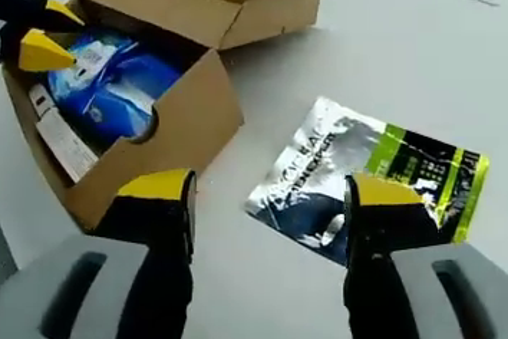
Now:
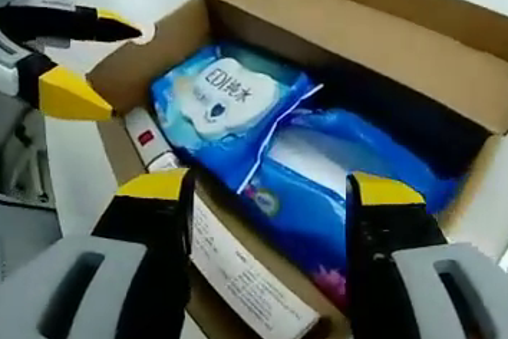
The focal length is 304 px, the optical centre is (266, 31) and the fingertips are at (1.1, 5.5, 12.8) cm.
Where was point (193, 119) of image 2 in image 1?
[68, 82]
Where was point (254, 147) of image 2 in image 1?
[94, 84]
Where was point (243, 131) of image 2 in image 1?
[92, 79]
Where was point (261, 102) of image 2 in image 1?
[105, 61]
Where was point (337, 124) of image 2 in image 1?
[137, 62]
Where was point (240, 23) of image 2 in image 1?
[99, 13]
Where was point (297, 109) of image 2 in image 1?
[119, 58]
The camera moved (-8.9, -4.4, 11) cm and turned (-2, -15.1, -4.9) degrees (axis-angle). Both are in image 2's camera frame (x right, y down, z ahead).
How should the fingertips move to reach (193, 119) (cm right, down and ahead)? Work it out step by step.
Same point in image 1: (68, 82)
Lens distortion: large, but it mostly cancels out here
With the camera's turn undone = (68, 82) rotated by (2, 15.1, 4.9) degrees = (165, 54)
Parallax in y = 54 - 119 = -65 px
Pixels from centre = 54 - 31 = 23 px
Depth = (focal length * move down - pixels from centre * move ahead) / parallax = (304 * (-4.4) - 23 * 11) / (-65) = (-1337.6 - 253) / (-65) = -1590.6 / (-65) = 24.5 cm
Right of the camera: about -6.3 cm
Down from the camera: about 7.5 cm
From the fingertips = (right, down, depth) - fingertips = (-6.3, 7.5, 24.5) - (1.1, 5.5, 12.8) = (-7.4, 2.0, 11.7) cm
Between the fingers? no
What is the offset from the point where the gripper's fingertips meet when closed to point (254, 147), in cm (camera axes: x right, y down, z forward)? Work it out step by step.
Same point in image 1: (94, 84)
Lens distortion: large, but it mostly cancels out here
With the camera's turn undone = (94, 84) rotated by (2, 15.1, 4.9) degrees = (185, 58)
Parallax in y = 58 - 147 = -89 px
Pixels from centre = 58 - 31 = 27 px
Depth = (focal length * move down - pixels from centre * move ahead) / parallax = (304 * (-4.4) - 27 * 11) / (-89) = (-1337.6 - 297) / (-89) = -1634.6 / (-89) = 18.4 cm
Right of the camera: about -0.8 cm
Down from the camera: about 7.4 cm
From the fingertips = (right, down, depth) - fingertips = (-0.8, 7.4, 18.4) - (1.1, 5.5, 12.8) = (-1.9, 1.9, 5.6) cm
Between the fingers? no
